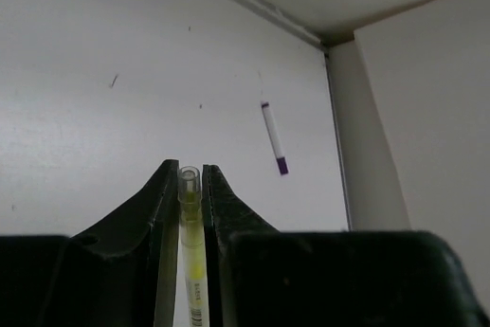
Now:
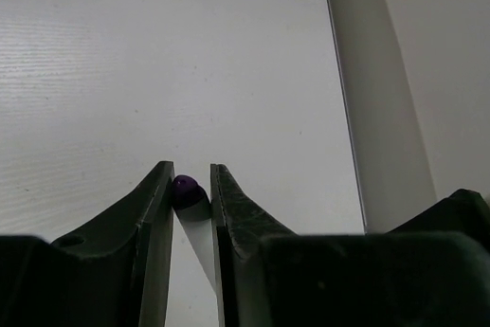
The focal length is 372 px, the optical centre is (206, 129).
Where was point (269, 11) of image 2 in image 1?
[282, 131]
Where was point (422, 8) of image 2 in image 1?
[414, 138]
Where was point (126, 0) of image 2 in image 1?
[173, 118]
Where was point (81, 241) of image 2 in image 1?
on the gripper
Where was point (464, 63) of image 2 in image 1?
[452, 188]
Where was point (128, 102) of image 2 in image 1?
hidden
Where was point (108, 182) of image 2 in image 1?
hidden
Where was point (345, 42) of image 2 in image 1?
[349, 159]
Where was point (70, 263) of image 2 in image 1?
on the gripper
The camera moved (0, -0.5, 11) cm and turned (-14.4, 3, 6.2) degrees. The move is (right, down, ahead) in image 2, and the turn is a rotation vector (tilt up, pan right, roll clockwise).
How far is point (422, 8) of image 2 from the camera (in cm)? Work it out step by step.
Same point in image 1: (414, 138)
Lens distortion: small
Without the rotation = (414, 138) rotated by (14.4, -3, -6.2) degrees = (390, 22)
Disparity in x = 390 − 422 = -32 px
Pixels from centre = 390 − 206 = 184 px
Depth = (focal length × move right − pixels from centre × move ahead) / disparity = (372 × 0 − 184 × 11) / (-32) = (0 − 2024) / (-32) = -2024 / (-32) = 63.2 cm
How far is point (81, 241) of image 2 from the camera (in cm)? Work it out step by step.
Same point in image 1: it moves with the camera, so can't triangulate
Estimated depth ≈ 7.3 cm
